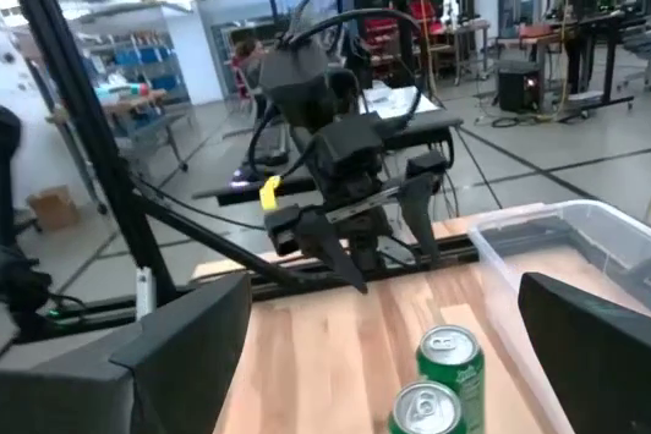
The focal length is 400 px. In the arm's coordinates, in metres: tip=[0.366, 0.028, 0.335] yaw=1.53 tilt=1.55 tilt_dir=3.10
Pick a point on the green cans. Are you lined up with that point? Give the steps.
Green cans: at (452, 356)
Where the gripper would land if lowered straight down: below the image
Gap right in the image: about 0.050 m
Gap up in the image: about 0.199 m
Image right, in the arm's axes = (cos(yaw), sin(yaw)) = (cos(1.53), sin(1.53)) = (0.041, 0.999)
Image up, in the arm's axes = (-sin(yaw), cos(yaw)) = (-0.999, 0.041)
Move = gap right * image right + gap up * image up = 0.050 * (0.041, 0.999) + 0.199 * (-0.999, 0.041) = (-0.197, 0.058) m
Goal = tip + move = (0.366, 0.028) + (-0.197, 0.058) = (0.169, 0.086) m
Distance to move = sqrt((-0.197)^2 + 0.058^2) = 0.205 m
Lined up (within 0.02 m)? 0.205 >= 0.02, so no
